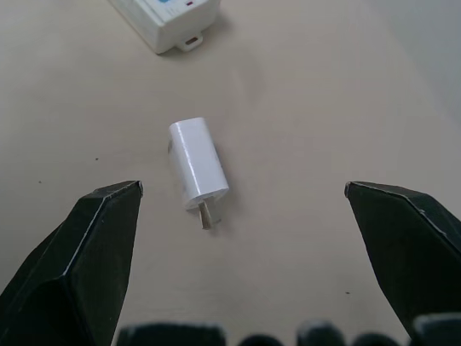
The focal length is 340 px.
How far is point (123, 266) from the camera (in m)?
0.08
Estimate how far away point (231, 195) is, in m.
0.22
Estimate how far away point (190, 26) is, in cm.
24.3
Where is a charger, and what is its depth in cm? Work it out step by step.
Location: (198, 164)
Opposite edges: (182, 120), (215, 224)
Span in pixels = √((215 − 182)² + (224 − 120)²) = 109 px
Physical span ≈ 6.6 cm
Distance from the camera = focal length × physical span / span in pixels = 340 × 6.6 / 109 = 20.6 cm
